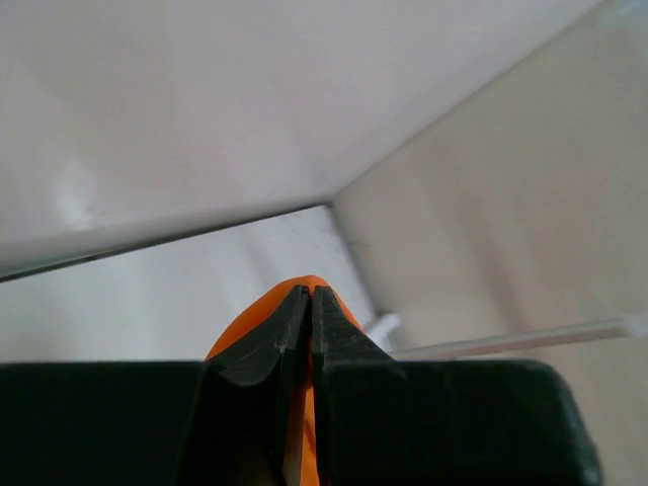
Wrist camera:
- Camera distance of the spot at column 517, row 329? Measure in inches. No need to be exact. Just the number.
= 26
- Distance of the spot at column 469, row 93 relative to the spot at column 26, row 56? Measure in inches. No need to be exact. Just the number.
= 22
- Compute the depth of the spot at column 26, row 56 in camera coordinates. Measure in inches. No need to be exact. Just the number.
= 8
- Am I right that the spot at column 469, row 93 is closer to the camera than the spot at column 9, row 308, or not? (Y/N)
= N.
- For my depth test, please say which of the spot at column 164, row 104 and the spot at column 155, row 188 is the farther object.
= spot at column 155, row 188
